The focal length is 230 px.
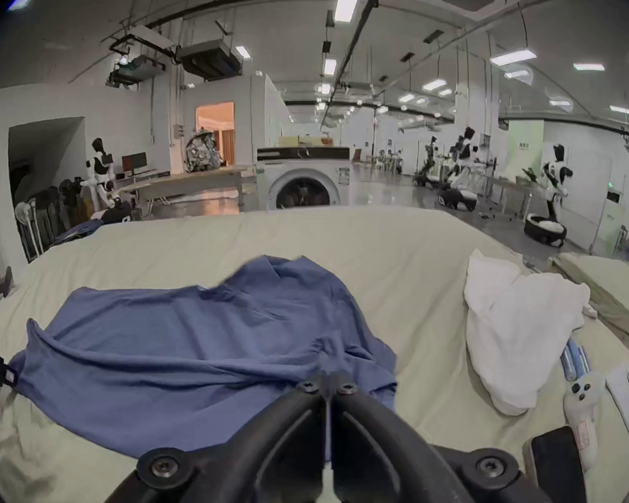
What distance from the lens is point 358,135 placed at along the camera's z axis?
6745mm

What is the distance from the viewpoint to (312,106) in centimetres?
674.9

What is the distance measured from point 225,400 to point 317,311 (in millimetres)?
181

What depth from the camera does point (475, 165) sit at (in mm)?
3233

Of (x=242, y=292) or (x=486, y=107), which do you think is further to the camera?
(x=486, y=107)

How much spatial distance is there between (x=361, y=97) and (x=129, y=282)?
8186mm

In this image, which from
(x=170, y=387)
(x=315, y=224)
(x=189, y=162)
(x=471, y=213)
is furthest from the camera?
(x=471, y=213)

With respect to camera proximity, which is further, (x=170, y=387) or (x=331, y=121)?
(x=331, y=121)

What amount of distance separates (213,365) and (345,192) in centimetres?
133.7

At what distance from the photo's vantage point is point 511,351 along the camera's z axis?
208 mm

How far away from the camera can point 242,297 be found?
34.8 cm

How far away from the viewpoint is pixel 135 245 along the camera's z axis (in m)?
0.627

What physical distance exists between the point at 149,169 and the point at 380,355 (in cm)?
671.1

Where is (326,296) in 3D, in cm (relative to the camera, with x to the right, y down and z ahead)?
(1.9, 7.2, 36.1)

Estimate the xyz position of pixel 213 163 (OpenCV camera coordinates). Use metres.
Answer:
(-0.619, -0.547, 1.291)

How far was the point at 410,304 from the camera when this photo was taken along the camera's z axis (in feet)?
1.137

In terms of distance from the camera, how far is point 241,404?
0.200 m

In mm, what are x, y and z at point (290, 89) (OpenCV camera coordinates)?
(-873, -5438, 6608)

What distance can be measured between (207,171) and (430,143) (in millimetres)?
6497

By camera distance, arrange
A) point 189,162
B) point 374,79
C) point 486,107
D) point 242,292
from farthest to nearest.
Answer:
point 374,79, point 486,107, point 189,162, point 242,292

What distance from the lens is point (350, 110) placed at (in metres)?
6.499

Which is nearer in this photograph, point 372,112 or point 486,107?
point 486,107

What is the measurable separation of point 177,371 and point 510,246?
3.123 m
